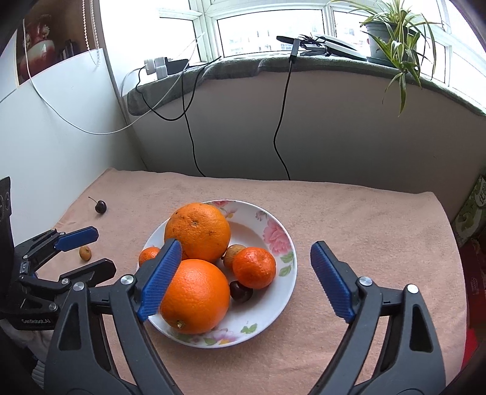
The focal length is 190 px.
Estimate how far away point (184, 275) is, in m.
0.13
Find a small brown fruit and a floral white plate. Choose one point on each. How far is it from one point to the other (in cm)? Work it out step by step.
Small brown fruit: pixel (232, 250), depth ≈ 18.9 cm
Floral white plate: pixel (273, 230), depth ≈ 20.3 cm
Gap across the image ≈ 4.9 cm
Depth gap = 20.3 - 18.9 = 1.4 cm
Distance = sqrt(gap across the image^2 + depth gap^2) = sqrt(4.9^2 + 1.4^2) = 5.1 cm
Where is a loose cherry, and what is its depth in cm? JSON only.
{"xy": [100, 207], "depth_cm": 31.1}
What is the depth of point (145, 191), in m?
0.34
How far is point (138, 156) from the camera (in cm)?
58.9
